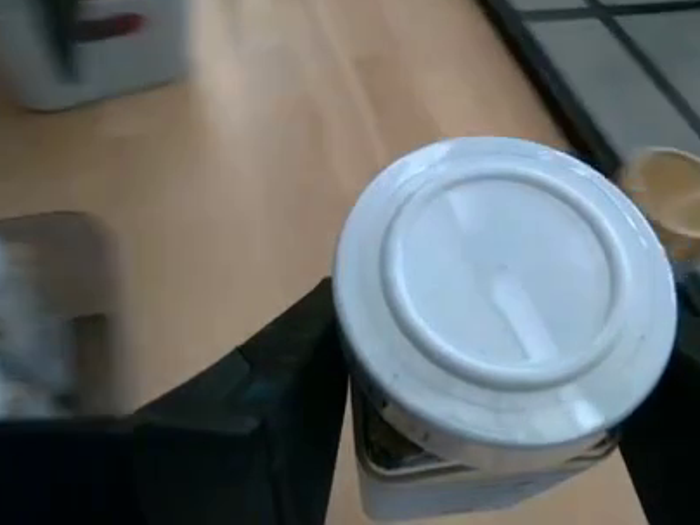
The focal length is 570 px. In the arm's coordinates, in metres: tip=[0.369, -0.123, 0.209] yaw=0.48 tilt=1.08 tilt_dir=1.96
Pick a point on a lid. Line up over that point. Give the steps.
Lid: at (505, 293)
Spot straight below the gripper: (461, 307)
Offset right in the image: about -0.004 m
Offset up in the image: about -0.021 m (measured in the arm's xy plane; from this camera angle, the point appears above the landing spot)
Image right, in the arm's axes = (cos(yaw), sin(yaw)) = (cos(0.48), sin(0.48)) = (0.887, 0.462)
Image up, in the arm's axes = (-sin(yaw), cos(yaw)) = (-0.462, 0.887)
Move = offset right * image right + offset up * image up = -0.004 * (0.887, 0.462) + (-0.021) * (-0.462, 0.887) = (0.006, -0.020) m
Target = tip + move = (0.369, -0.123) + (0.006, -0.020) = (0.375, -0.143) m
Length of the move = sqrt(0.006^2 + (-0.020)^2) = 0.021 m
Already lined up (within 0.02 m)? 0.021 >= 0.02, so no
